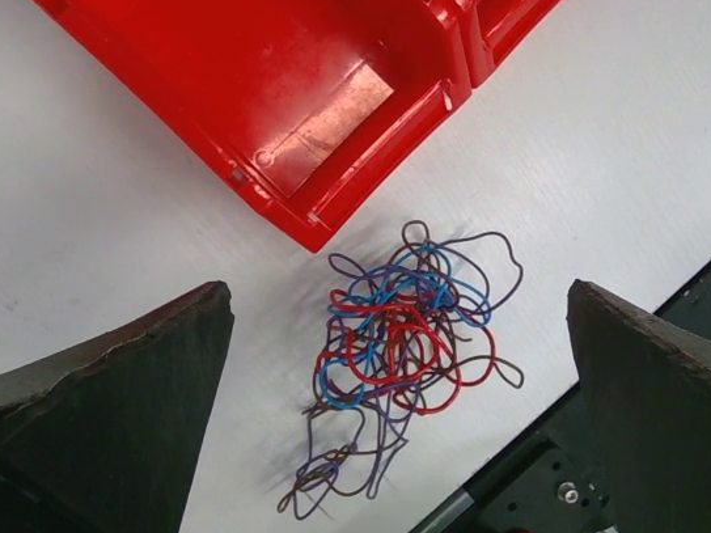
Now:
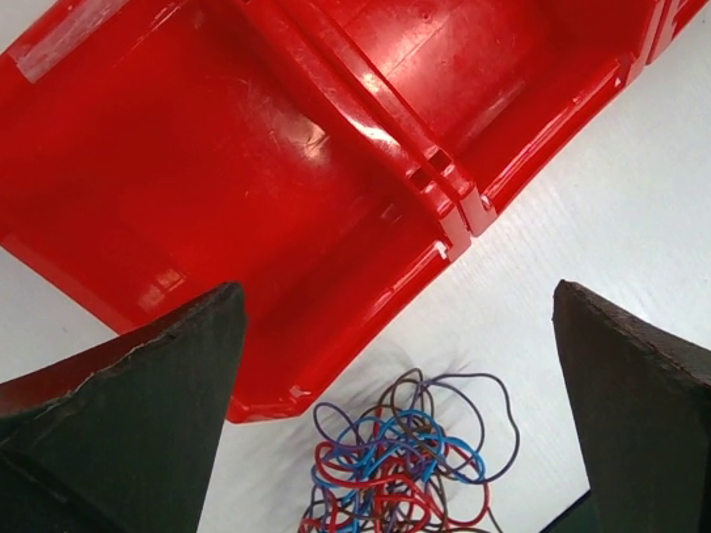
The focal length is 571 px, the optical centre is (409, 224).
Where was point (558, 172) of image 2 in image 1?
[549, 49]
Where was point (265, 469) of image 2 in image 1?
[280, 327]
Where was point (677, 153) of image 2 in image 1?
[658, 39]
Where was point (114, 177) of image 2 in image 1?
[146, 28]
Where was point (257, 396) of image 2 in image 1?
[279, 201]
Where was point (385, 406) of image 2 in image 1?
[394, 266]
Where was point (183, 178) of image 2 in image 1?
[209, 33]
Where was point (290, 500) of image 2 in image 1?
[303, 362]
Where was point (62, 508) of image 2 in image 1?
on the gripper
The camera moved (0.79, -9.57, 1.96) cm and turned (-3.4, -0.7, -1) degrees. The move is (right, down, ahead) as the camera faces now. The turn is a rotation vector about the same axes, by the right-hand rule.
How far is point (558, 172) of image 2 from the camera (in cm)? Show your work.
Match in image 1: (549, 49)
Lens distortion: small
With the camera's turn undone = (549, 49) rotated by (3.4, 0.7, 1) degrees = (563, 13)
Shift in y = 13 - 172 = -159 px
Pixels from centre = 13 - 224 = -211 px
Depth = (focal length × move down - pixels from centre × move ahead) / shift = (571 × (-9.57) - (-211) × 1.96) / (-159) = (-5464.47 - (-413.56)) / (-159) = -5050.91 / (-159) = 31.8 cm
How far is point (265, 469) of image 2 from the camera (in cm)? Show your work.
Match in image 1: (280, 327)
Lens distortion: small
With the camera's turn undone = (280, 327) rotated by (3.4, 0.7, 1) degrees = (287, 290)
Shift in y = 290 - 469 = -179 px
Pixels from centre = 290 - 224 = 66 px
Depth = (focal length × move down - pixels from centre × move ahead) / shift = (571 × (-9.57) - 66 × 1.96) / (-179) = (-5464.47 - 129.36) / (-179) = -5593.83 / (-179) = 31.3 cm
